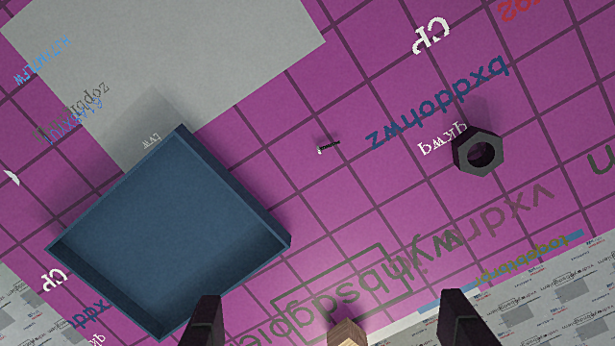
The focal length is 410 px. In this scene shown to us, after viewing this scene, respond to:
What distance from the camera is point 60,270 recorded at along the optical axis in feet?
1.205

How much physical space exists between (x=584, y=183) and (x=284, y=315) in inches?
10.95

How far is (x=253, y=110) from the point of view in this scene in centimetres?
31.0

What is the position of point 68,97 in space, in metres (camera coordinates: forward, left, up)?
(0.309, 0.181, 0.057)

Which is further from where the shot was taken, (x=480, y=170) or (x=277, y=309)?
(x=277, y=309)

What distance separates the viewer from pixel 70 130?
319mm

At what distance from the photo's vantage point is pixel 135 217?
34.2 centimetres

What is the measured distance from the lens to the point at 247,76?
300mm

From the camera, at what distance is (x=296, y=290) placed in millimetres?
370

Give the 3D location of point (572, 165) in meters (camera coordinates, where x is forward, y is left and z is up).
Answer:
(0.321, -0.208, 0.006)

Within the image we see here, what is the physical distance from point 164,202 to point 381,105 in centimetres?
19.1

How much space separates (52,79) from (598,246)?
1406 mm

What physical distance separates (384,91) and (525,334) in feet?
4.417

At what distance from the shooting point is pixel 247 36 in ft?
0.952

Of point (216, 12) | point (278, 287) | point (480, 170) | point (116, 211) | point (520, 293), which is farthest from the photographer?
point (520, 293)

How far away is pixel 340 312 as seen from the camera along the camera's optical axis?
1.240 feet

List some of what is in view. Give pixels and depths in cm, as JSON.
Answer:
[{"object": "cube", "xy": [346, 334], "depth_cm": 36.0}, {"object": "bolt", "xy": [327, 146], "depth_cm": 31.4}, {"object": "nut", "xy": [483, 160], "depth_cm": 31.2}, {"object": "tray", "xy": [170, 236], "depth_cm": 34.8}]
